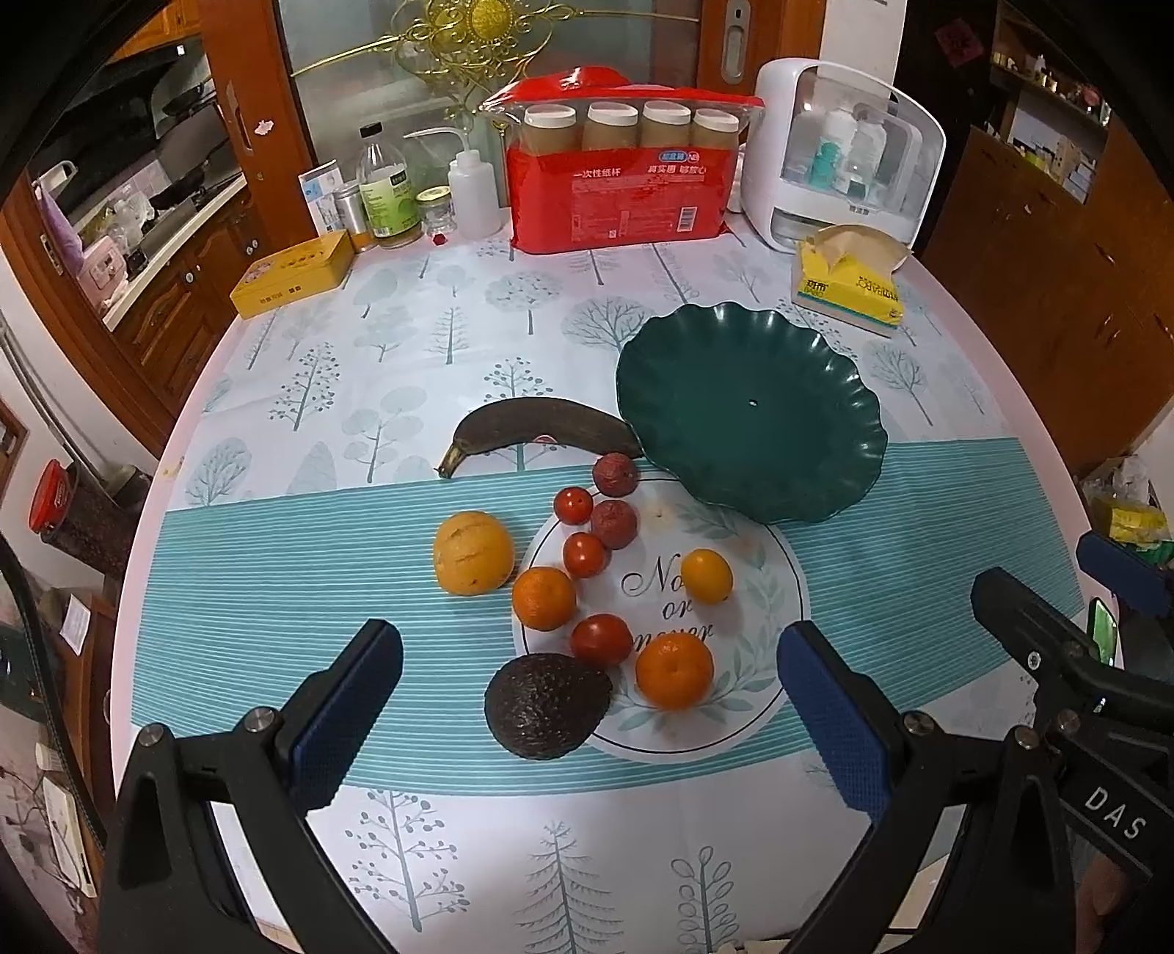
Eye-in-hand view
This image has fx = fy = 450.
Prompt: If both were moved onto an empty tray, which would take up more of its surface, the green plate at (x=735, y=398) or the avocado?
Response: the green plate

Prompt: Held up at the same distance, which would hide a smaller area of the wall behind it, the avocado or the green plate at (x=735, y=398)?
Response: the avocado

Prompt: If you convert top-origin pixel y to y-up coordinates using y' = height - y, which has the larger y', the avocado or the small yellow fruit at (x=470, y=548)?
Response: the small yellow fruit

